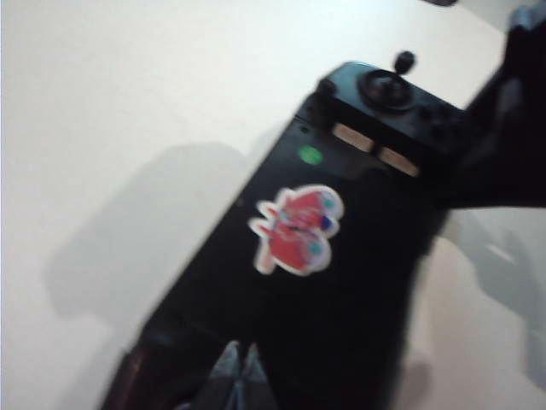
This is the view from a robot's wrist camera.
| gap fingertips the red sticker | 7 centimeters. |
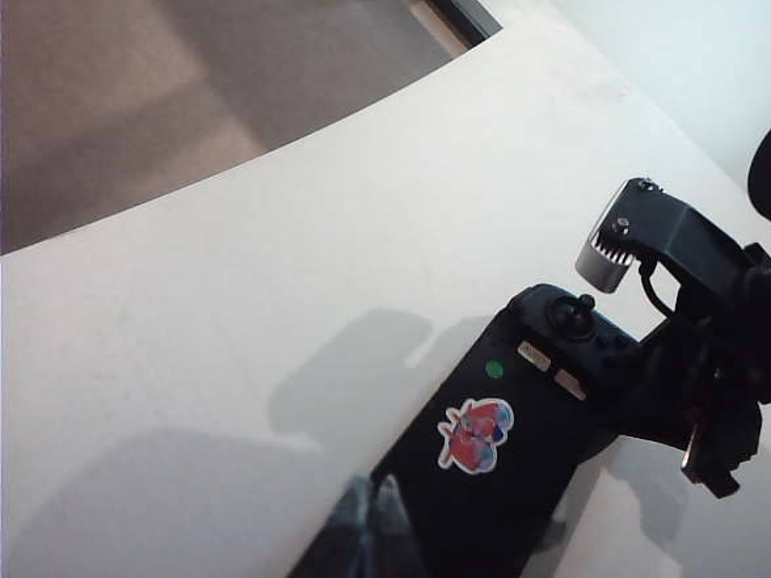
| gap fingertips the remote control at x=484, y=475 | 22 centimeters. |
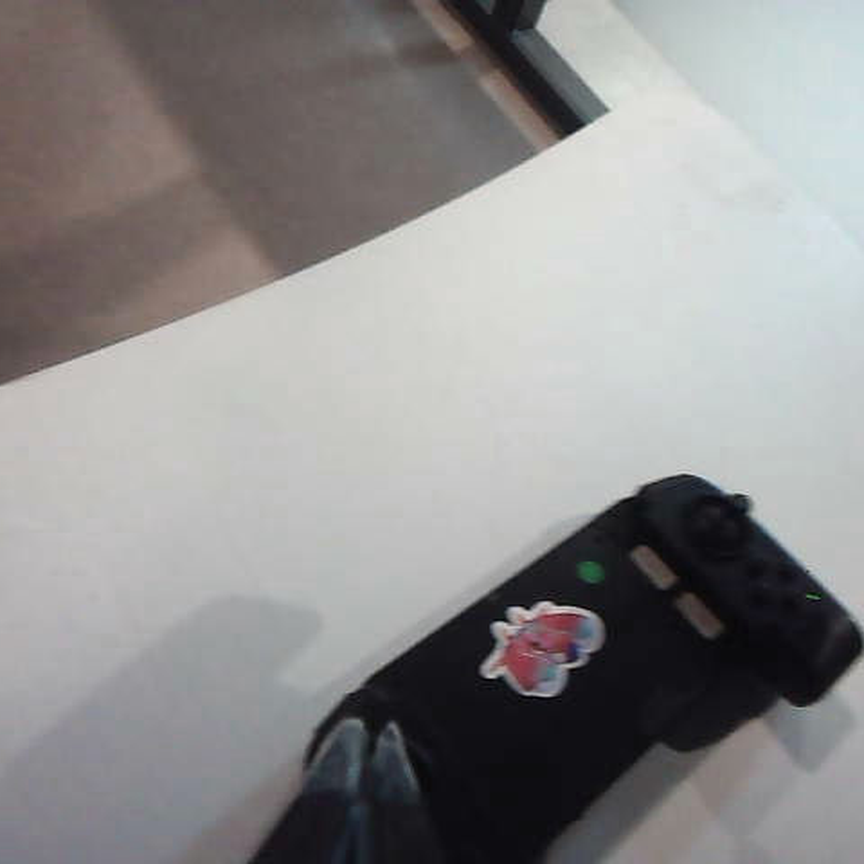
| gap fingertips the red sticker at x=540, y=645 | 22 centimeters. |
